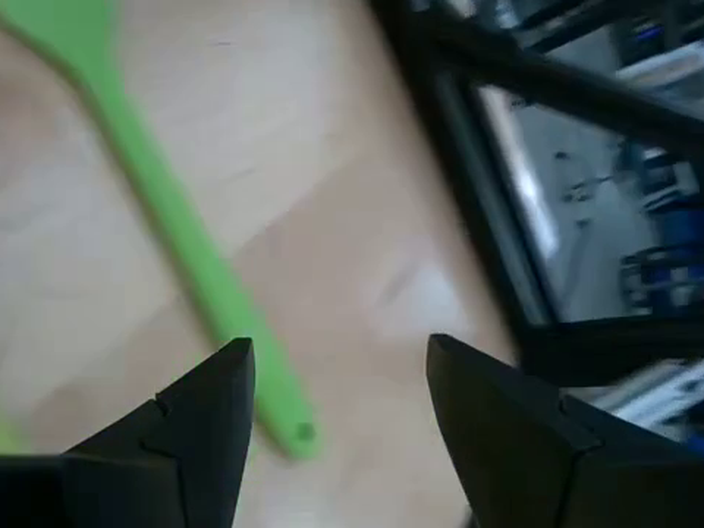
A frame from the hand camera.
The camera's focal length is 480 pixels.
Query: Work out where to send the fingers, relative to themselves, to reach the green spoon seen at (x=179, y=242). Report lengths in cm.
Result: 4.4cm to the left, then 1.4cm up, then 4.0cm forward
